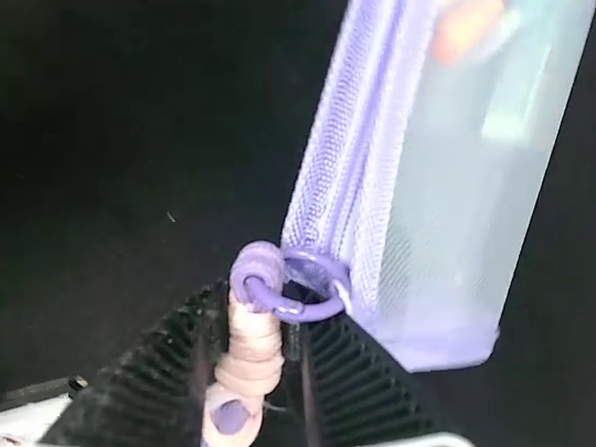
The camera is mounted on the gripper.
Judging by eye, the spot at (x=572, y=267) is 255 millimeters from the camera.
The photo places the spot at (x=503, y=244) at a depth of 246 millimeters.
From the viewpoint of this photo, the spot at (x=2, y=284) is 214 millimeters away.
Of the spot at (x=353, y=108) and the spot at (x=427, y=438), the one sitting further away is the spot at (x=353, y=108).
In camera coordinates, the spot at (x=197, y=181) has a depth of 218 millimeters.
